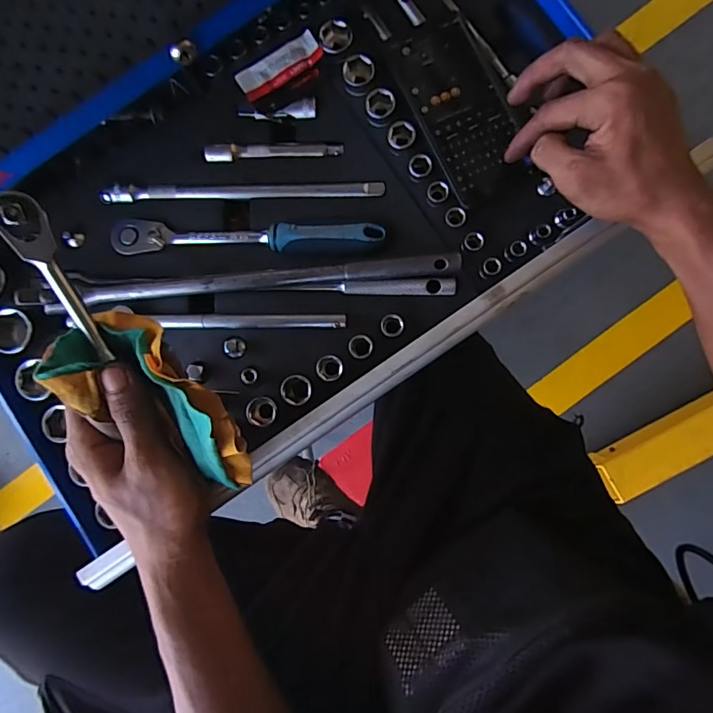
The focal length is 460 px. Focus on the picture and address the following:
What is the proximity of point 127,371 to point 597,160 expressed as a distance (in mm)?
335

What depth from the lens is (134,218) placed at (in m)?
0.42

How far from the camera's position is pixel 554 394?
1.25m

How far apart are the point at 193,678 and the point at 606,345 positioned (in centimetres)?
115.6

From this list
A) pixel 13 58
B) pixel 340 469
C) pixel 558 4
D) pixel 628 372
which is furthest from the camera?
pixel 628 372

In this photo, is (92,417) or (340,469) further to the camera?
(340,469)

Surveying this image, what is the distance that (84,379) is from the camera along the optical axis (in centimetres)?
28.9

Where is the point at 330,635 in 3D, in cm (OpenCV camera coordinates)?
(-2.3, 24.6, 41.0)

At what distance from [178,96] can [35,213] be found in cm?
23.6

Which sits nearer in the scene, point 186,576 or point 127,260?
point 186,576

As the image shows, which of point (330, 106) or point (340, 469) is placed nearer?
point (330, 106)

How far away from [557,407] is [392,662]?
1.02 meters

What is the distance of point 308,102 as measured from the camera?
0.42m

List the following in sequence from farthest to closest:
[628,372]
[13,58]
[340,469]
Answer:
1. [628,372]
2. [340,469]
3. [13,58]

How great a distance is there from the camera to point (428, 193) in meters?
0.40

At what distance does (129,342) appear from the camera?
300 mm

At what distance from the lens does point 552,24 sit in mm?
407

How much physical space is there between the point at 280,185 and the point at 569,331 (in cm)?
99.0

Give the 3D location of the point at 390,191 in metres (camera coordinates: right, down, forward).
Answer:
(0.030, -0.145, 0.410)

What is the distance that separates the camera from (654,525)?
122.8 cm

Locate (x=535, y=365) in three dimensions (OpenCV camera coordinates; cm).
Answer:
(47.7, 2.4, 123.9)

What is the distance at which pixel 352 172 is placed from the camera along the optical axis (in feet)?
1.36

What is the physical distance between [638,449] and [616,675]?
974 millimetres
